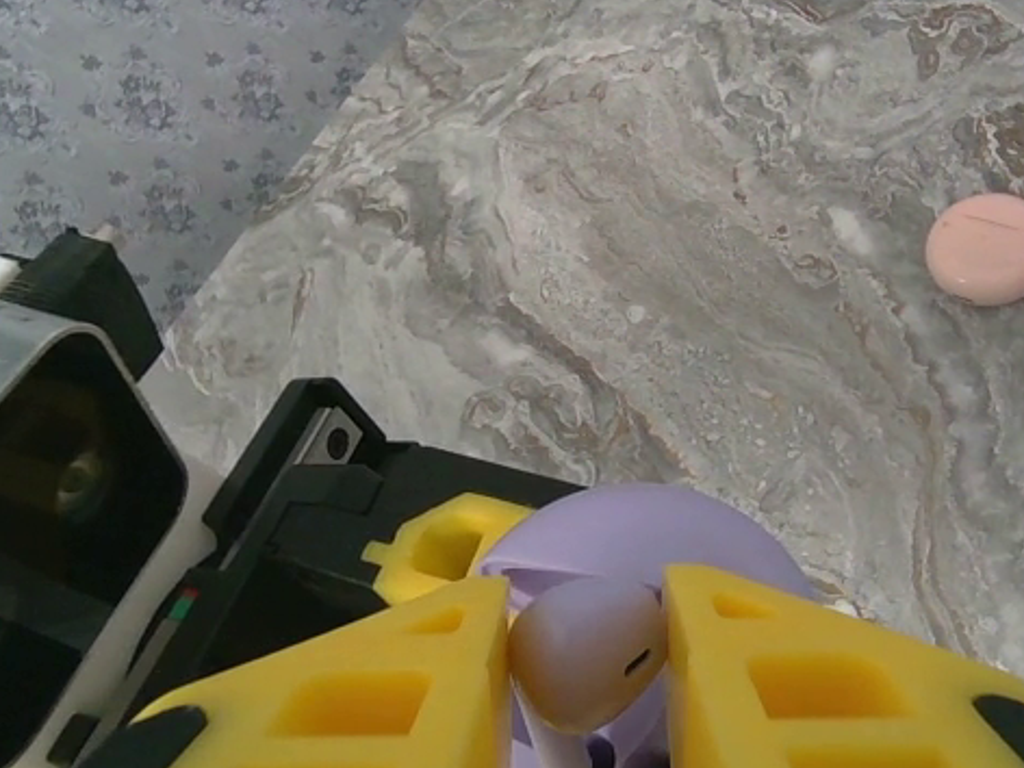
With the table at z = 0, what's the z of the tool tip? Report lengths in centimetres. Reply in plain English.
The tool tip's height over the table is 26.6 cm.
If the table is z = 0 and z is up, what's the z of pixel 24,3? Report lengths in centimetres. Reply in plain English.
Measured up from the table, pixel 24,3 is at 19.5 cm.
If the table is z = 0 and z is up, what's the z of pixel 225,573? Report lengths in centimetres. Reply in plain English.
Pixel 225,573 is 25.5 cm above the table.
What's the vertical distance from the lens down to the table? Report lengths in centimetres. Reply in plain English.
The camera is 35.3 cm above the table.
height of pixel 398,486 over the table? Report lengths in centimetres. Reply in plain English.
Measured up from the table, pixel 398,486 is at 24.1 cm.
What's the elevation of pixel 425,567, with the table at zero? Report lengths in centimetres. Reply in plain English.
Relative to the table, the height of pixel 425,567 is 24.3 cm.
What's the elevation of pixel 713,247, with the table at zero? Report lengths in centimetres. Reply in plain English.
Measured up from the table, pixel 713,247 is at 0.0 cm.
